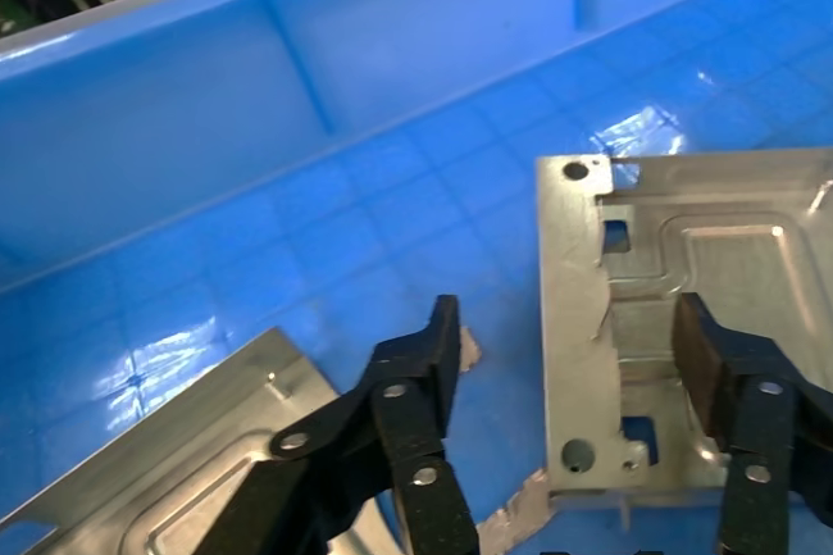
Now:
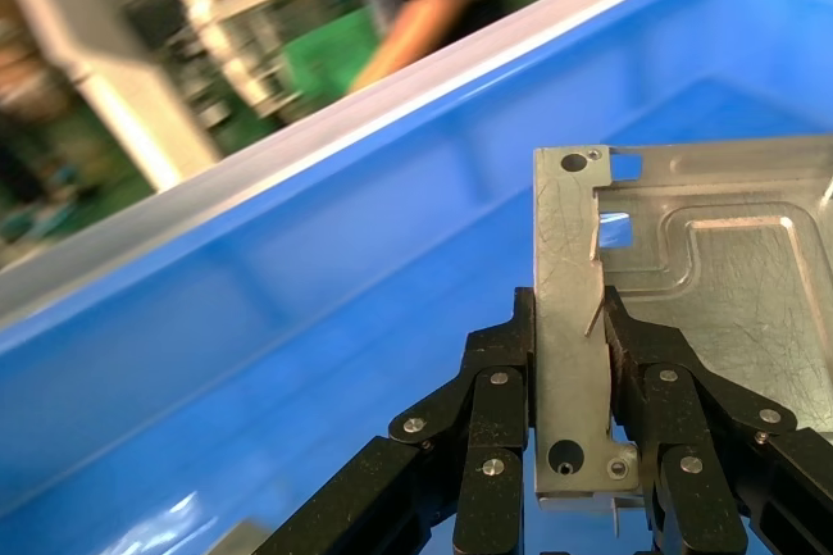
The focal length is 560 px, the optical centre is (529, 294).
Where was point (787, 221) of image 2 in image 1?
moved
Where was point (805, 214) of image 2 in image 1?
moved
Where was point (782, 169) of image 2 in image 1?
moved
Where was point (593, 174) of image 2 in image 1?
moved
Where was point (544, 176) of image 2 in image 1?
moved
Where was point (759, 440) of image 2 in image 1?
on the gripper
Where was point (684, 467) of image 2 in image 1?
on the gripper
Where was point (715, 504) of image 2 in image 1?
on the gripper
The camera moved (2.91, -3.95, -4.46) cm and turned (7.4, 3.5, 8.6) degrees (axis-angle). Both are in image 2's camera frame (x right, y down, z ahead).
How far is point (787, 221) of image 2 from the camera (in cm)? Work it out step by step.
Match in image 1: it moved, so can't triangulate
Estimated depth ≈ 19.1 cm
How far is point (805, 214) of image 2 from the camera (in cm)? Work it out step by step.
Match in image 1: it moved, so can't triangulate
Estimated depth ≈ 19.2 cm
